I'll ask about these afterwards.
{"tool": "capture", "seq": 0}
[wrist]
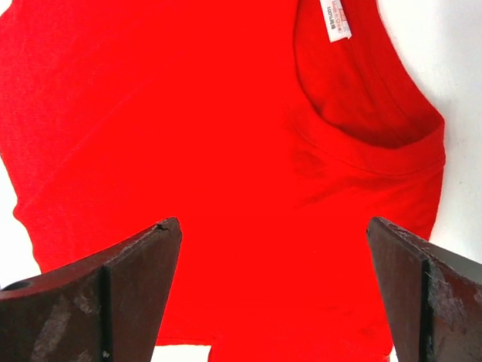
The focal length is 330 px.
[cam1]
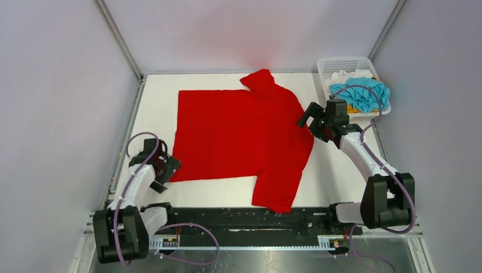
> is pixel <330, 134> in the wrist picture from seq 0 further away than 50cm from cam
no
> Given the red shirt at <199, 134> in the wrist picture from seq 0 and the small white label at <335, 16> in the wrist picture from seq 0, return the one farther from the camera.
the red shirt
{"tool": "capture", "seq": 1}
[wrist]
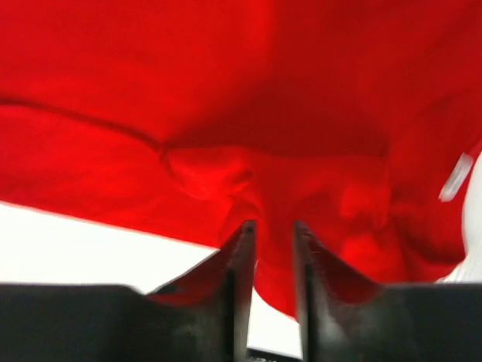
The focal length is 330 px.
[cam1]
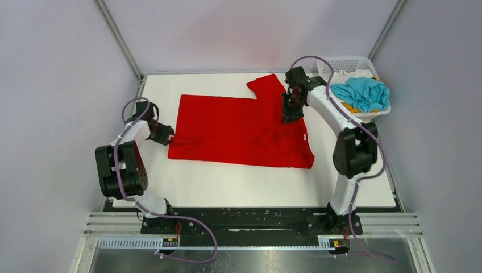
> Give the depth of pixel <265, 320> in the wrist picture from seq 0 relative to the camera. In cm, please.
31.3cm
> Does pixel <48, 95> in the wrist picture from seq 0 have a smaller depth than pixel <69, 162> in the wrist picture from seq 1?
no
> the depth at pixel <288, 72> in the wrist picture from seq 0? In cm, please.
24.2cm
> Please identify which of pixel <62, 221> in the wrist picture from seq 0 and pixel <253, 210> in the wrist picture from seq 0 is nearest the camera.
pixel <253, 210> in the wrist picture from seq 0
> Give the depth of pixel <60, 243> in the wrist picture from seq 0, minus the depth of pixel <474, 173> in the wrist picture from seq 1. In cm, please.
27.7cm
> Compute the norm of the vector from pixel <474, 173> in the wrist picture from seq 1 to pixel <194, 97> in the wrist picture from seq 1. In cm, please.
21.8cm
